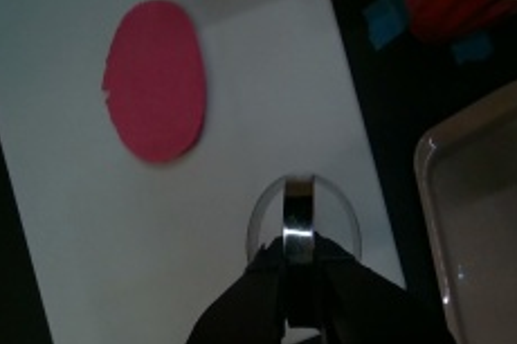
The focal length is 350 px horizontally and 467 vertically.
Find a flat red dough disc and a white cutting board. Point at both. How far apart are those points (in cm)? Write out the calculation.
Flat red dough disc: at (156, 79), depth ≈ 26.5 cm
White cutting board: at (261, 61), depth ≈ 25.7 cm
Offset across the image ≈ 8.1 cm
Depth offset = 26.5 - 25.7 = 0.8 cm
Straight-line distance = sqrt(offset across the image^2 + depth offset^2) = sqrt(8.1^2 + 0.8^2) = 8.1 cm
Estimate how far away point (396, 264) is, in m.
0.250
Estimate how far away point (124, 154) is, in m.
0.271
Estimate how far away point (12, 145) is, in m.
0.282
